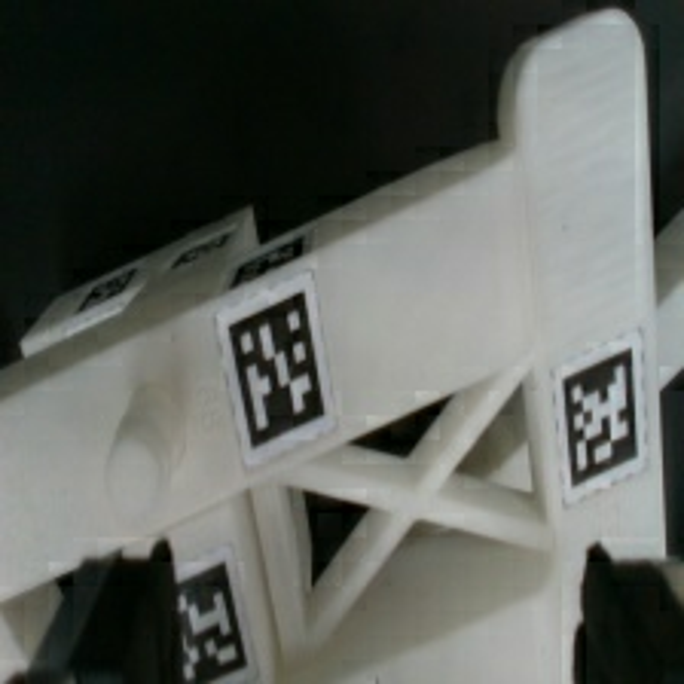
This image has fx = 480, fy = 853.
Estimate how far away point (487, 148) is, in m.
0.126
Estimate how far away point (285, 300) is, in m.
0.120
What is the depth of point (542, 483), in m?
0.142
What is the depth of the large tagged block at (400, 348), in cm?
13.3
